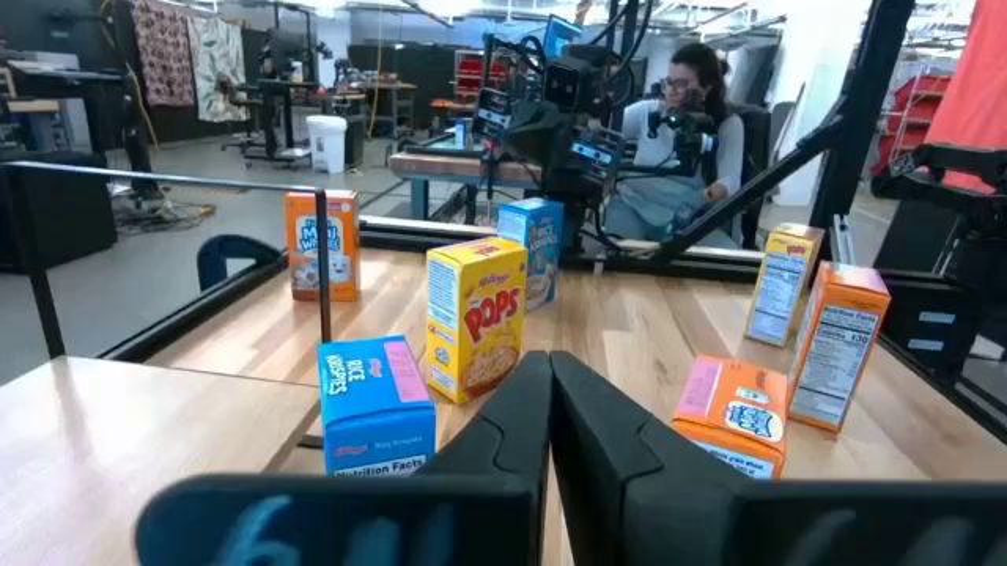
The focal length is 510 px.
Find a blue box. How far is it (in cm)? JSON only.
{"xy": [529, 220], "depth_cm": 55.3}
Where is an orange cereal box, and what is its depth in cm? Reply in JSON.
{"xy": [343, 214], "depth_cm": 55.5}
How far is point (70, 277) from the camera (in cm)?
265.4
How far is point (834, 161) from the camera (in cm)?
68.2
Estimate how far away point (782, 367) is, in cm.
51.3
